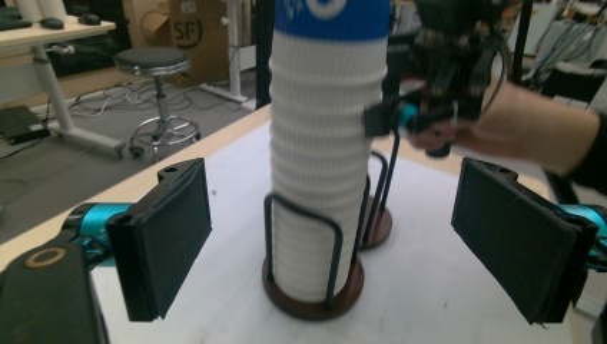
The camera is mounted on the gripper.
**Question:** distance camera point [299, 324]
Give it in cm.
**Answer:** 29.0 cm

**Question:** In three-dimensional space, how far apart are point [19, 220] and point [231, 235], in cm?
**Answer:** 135.7 cm

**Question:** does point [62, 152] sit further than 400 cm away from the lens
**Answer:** No

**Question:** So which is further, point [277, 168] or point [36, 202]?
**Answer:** Point [36, 202]

